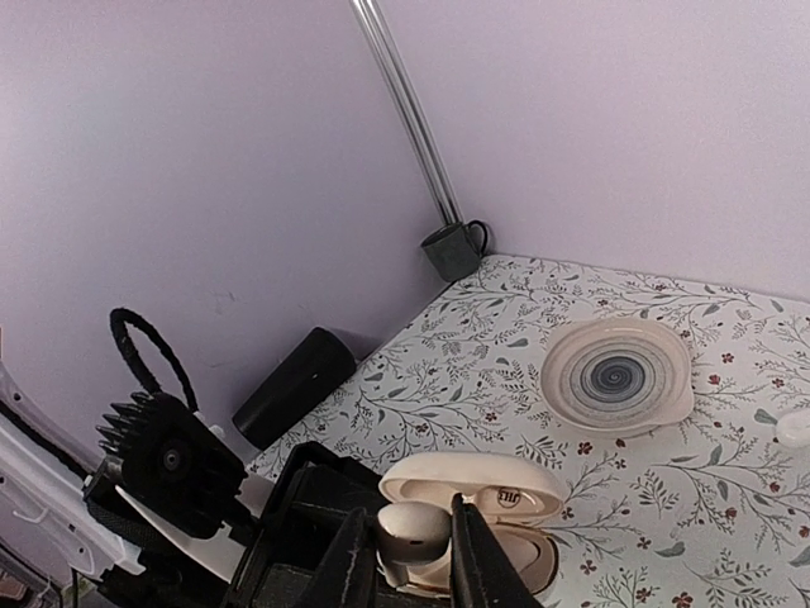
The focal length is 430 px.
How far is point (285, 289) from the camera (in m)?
0.68
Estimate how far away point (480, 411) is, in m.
0.53
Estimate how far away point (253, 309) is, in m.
0.65
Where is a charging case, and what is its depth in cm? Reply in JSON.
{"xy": [510, 488], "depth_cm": 10.5}
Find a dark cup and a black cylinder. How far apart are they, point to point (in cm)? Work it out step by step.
Dark cup: pixel (451, 247), depth: about 79.7 cm
Black cylinder: pixel (319, 366), depth: about 65.2 cm
Gap across the image: about 29.5 cm
Depth gap = 79.7 - 65.2 = 14.5 cm
Straight-line distance = sqrt(gap across the image^2 + depth gap^2) = sqrt(29.5^2 + 14.5^2) = 32.9 cm
